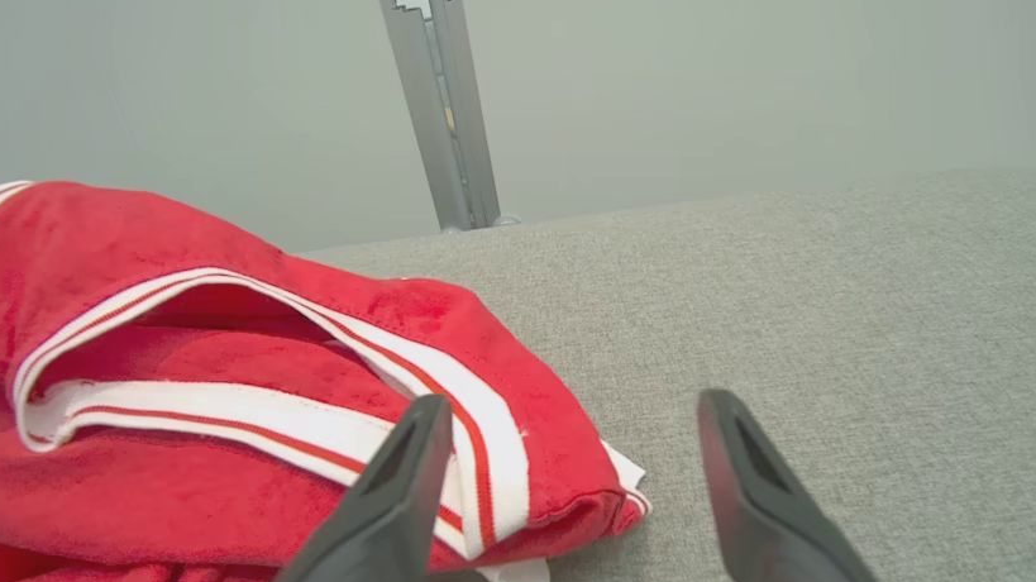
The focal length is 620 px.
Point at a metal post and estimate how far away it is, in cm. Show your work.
Pixel: (431, 74)
Edge pixels: (399, 72), (472, 58)
Span in the image = √((472 - 399)² + (72 - 58)²) = 74 px
Physical span ≈ 7.6 cm
Depth = focal length · physical span / span in the image = 620 · 7.6 / 74 = 63.7 cm
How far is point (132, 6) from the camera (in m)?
0.579
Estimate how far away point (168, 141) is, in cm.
65.4
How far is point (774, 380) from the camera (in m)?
0.245
